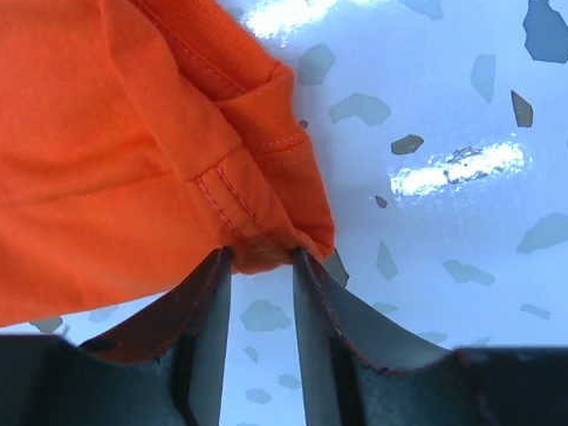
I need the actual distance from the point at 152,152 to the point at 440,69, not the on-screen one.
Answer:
around 98 millimeters
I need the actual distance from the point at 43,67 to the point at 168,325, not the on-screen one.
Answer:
around 113 millimeters
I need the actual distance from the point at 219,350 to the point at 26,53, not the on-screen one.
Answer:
around 118 millimeters
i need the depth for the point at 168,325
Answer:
around 84 millimeters
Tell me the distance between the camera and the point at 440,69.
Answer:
around 145 millimeters
